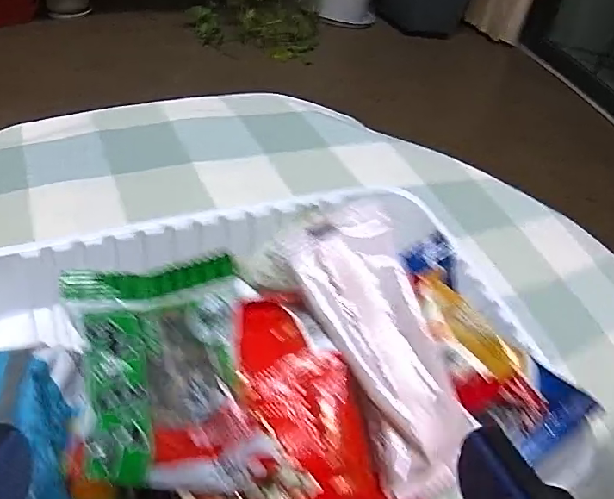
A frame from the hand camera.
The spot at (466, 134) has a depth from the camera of 1.56 m.
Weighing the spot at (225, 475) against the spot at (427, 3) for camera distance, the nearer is the spot at (225, 475).
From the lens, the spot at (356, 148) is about 0.40 m away.
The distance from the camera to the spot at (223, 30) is 1.66 m.
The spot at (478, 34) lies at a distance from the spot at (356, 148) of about 2.35 m.
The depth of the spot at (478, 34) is 2.38 m.
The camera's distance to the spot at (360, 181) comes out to 0.37 m.
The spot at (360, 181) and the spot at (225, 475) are 0.26 m apart.
